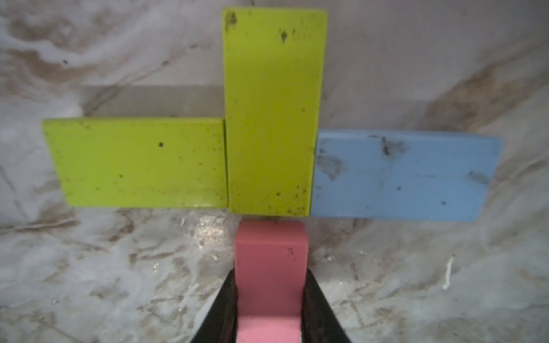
What is the longest measurement of the side lime green brick near (139, 163) in metres? Digits only.
0.060
Determine the length of the light blue brick near (403, 175). In metres, please. Digits only.
0.060
From the camera, how far is the light blue brick near (403, 175) in metres? Digits only.
0.065
